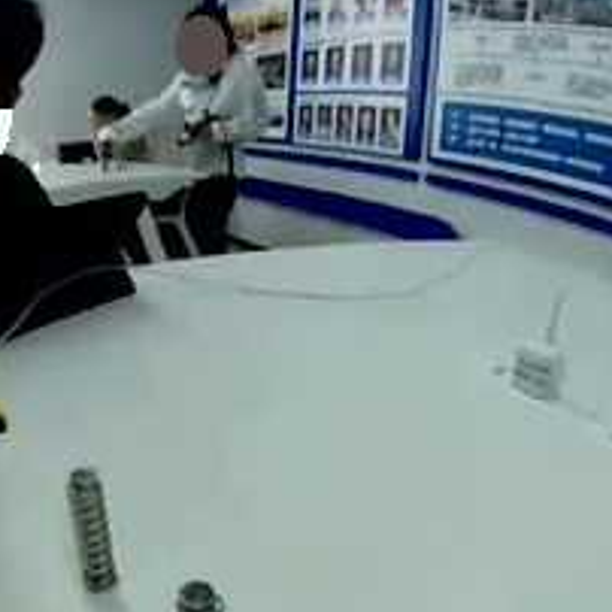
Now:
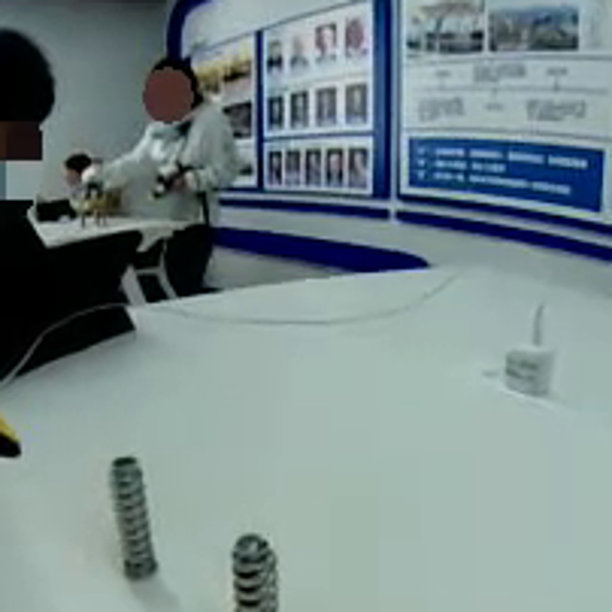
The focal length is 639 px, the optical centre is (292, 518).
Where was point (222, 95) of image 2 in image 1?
[257, 45]
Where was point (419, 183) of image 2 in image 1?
[451, 148]
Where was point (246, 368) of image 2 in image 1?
[244, 345]
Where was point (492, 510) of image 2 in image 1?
[478, 535]
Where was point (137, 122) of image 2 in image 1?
[167, 68]
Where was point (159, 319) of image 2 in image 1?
[161, 284]
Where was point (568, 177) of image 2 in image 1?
[602, 155]
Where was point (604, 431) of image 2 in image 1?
[611, 446]
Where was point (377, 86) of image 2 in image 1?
[415, 47]
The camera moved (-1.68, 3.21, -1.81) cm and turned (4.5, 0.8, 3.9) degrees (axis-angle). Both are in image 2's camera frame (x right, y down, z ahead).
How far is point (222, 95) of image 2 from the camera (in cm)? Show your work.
Match in image 1: (257, 45)
Lens distortion: too large to triangulate
Depth by eye ~ 343.0 cm
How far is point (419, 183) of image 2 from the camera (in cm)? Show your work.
Match in image 1: (451, 148)
Lens distortion: too large to triangulate
Depth by eye ~ 252.5 cm
